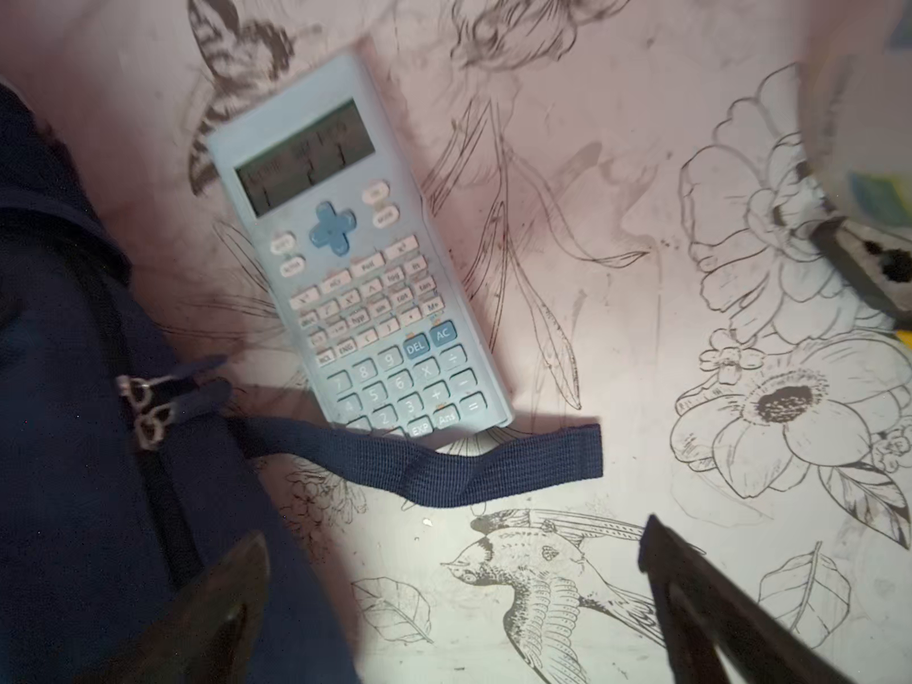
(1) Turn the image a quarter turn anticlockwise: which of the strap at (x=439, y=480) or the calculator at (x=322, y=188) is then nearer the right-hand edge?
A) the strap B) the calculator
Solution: A) the strap
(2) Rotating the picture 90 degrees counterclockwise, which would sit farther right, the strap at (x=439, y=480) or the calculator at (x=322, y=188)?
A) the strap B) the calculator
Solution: A) the strap
